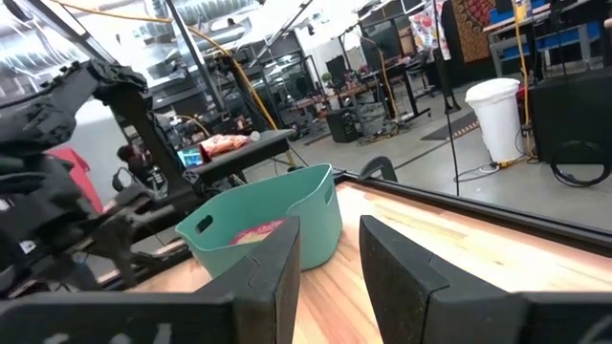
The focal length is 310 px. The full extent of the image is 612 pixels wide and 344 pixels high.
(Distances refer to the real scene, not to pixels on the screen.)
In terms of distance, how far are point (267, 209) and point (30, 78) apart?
4.30 meters

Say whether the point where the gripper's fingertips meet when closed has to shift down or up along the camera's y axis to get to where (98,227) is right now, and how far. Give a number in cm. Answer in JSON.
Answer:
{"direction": "down", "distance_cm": 4.6}

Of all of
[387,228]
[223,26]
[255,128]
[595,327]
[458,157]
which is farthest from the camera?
[223,26]

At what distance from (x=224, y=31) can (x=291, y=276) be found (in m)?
5.14

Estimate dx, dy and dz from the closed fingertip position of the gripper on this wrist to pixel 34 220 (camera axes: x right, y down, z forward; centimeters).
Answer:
(-29.0, 3.1, 21.0)

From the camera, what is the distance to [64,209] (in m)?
0.34

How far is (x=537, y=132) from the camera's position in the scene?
2.05 m

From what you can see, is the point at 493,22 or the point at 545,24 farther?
the point at 493,22

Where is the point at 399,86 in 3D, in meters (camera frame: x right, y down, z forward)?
(1.449, -1.317, 4.711)

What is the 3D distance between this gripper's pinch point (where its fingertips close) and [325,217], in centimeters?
37.6

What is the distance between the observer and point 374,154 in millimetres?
3836

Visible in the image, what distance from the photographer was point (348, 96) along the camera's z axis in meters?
4.82

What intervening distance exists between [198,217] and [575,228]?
22.28 inches

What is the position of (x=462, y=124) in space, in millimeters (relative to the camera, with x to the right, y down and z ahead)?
(1885, -576, 3675)

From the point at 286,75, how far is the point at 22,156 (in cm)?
530.0

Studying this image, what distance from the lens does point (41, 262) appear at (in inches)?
13.15

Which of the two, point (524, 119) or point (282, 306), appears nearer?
point (282, 306)

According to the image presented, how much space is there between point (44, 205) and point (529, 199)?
7.244ft

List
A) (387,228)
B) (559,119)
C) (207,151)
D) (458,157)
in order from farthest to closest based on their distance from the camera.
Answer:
(458,157), (559,119), (207,151), (387,228)

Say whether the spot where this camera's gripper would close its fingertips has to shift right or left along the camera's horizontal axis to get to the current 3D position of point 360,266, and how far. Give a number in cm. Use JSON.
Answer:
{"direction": "right", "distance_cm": 7.1}

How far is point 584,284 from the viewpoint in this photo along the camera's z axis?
296 mm

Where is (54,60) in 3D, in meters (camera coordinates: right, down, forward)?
(-2.802, -1.262, 3.447)

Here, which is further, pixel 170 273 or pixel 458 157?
pixel 458 157

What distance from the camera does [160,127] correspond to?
66.6 cm

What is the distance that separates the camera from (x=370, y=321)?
0.35 metres

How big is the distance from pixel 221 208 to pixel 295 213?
265 millimetres

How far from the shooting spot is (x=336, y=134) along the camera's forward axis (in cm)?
497.6
